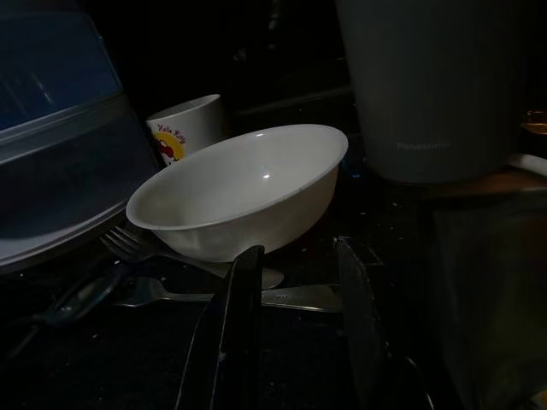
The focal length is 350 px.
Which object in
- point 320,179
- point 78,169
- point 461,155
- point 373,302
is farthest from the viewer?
point 78,169

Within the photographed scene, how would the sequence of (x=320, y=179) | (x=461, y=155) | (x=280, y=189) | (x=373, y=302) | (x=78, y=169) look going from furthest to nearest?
1. (x=78, y=169)
2. (x=280, y=189)
3. (x=461, y=155)
4. (x=320, y=179)
5. (x=373, y=302)

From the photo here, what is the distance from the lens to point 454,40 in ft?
0.663

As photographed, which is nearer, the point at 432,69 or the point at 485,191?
the point at 432,69

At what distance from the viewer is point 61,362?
0.191 m

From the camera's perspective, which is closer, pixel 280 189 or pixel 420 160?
pixel 420 160

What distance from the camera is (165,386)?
15.7 cm

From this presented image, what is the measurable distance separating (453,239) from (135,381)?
0.706 feet

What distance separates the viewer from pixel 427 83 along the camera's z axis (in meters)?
0.218

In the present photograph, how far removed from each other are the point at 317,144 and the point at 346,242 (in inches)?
6.90

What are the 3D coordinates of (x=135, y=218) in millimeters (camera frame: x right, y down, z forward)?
(-88, 12, 220)

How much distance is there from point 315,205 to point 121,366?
0.448 ft

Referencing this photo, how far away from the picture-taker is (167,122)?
0.347 metres

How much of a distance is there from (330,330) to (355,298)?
0.083 meters

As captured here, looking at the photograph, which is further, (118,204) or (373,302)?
(118,204)

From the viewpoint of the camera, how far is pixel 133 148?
0.392 m

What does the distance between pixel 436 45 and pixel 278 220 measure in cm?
14.0

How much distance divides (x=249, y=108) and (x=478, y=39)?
0.259 m

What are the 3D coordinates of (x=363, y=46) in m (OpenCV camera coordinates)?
(0.060, -0.102, 0.230)

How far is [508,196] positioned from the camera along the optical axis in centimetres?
26.0

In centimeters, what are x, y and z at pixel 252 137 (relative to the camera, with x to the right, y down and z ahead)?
(-2.0, -5.8, 32.2)

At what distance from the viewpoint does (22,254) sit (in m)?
0.315

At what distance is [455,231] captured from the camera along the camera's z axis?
0.811ft
